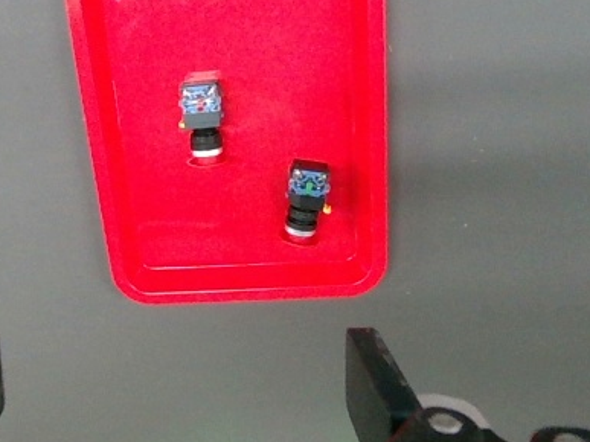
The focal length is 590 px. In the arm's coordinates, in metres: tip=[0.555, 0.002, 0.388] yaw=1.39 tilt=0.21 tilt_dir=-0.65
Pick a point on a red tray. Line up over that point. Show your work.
Red tray: at (281, 12)
Spot straight below the gripper: (243, 94)
Offset right in the image ≈ 0.033 m
Offset up in the image ≈ 0.073 m
Image right, in the arm's axes = (cos(yaw), sin(yaw)) = (cos(1.39), sin(1.39)) = (0.180, 0.984)
Image up, in the arm's axes = (-sin(yaw), cos(yaw)) = (-0.984, 0.180)
Move = offset right × image right + offset up × image up = 0.033 × (0.180, 0.984) + 0.073 × (-0.984, 0.180) = (-0.066, 0.046) m
Goal = tip + move = (0.555, 0.002) + (-0.066, 0.046) = (0.489, 0.048) m
Distance to move = √((-0.066)² + 0.046²) = 0.080 m
Lined up before the move (within 0.02 m)? 0.080 ≥ 0.02, so no
